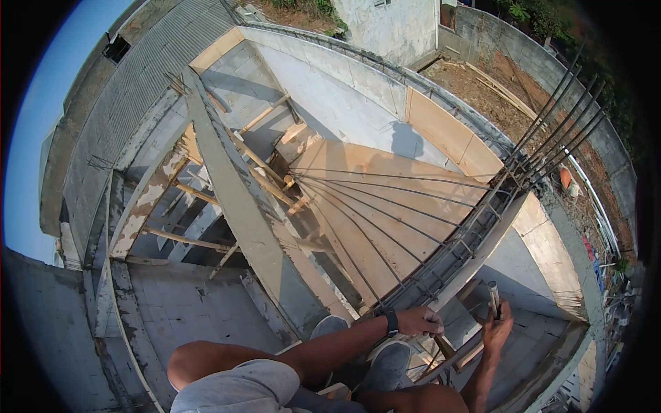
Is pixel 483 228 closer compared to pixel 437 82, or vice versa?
pixel 483 228

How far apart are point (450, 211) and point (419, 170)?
0.397 meters

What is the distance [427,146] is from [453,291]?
28.79 inches

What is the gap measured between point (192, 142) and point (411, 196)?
1.455m

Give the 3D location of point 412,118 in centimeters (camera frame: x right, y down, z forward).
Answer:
(39.2, -44.0, 88.7)

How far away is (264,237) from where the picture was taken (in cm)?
71.6

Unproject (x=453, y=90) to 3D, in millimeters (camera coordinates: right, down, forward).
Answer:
(3099, -3036, 4056)

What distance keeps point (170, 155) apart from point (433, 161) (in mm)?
1692

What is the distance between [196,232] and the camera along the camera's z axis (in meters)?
2.454

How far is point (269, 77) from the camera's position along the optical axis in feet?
8.193

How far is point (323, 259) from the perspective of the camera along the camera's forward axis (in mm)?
2087

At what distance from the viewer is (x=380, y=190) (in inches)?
47.02

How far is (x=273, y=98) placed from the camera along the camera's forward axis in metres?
2.838

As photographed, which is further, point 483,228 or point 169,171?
point 169,171

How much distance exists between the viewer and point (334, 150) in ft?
7.615

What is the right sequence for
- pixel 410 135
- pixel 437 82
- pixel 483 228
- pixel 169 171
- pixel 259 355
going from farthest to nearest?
pixel 437 82
pixel 169 171
pixel 410 135
pixel 483 228
pixel 259 355

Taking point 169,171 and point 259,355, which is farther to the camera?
point 169,171

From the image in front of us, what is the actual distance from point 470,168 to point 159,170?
6.196 feet

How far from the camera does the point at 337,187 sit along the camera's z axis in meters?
1.594

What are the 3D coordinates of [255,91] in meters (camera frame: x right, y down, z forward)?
(-1.103, -1.757, 2.607)

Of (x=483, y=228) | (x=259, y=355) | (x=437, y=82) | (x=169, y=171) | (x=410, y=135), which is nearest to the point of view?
(x=259, y=355)

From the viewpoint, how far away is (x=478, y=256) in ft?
1.806

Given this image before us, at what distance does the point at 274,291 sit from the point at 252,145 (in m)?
3.286
